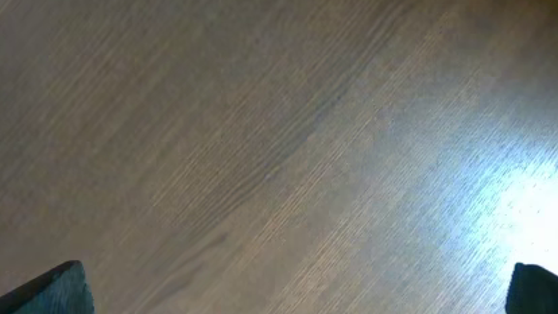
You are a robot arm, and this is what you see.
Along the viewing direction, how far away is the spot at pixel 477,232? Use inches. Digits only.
15.7
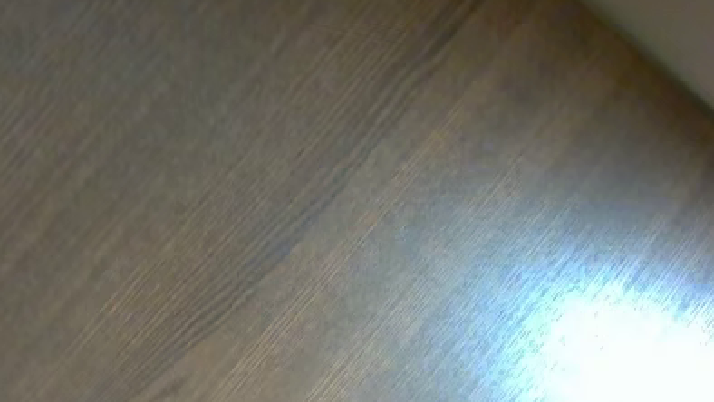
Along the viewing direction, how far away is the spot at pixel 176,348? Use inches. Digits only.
14.6
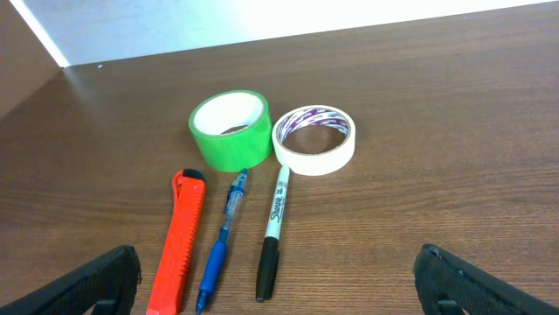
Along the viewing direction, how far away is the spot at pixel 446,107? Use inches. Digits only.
13.1
